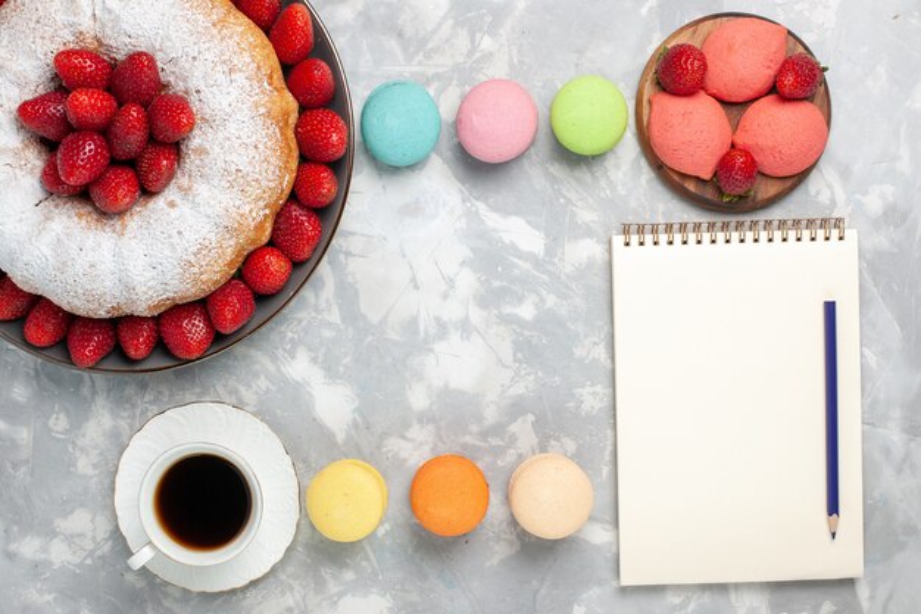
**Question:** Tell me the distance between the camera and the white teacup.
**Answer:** 103.2 centimeters

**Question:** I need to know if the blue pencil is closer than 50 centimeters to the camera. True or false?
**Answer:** False

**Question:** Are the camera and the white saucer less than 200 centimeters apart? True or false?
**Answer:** True

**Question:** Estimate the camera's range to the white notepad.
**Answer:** 109.6 centimeters

